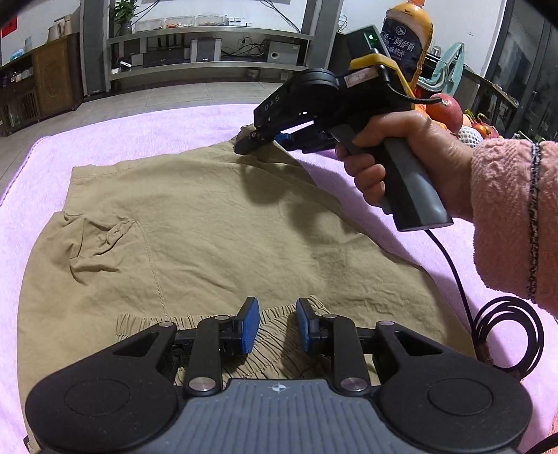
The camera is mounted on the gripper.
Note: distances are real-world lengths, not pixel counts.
1. The point at (212,338) from the point at (59,199), distance?
25.7 centimeters
2. Can you estimate how far the point at (262,87) is from the point at (166,240)?
203.9 centimeters
3. Note to self: check how much farther the point at (262,87) is from the camera than the point at (166,240).
160.3 centimeters
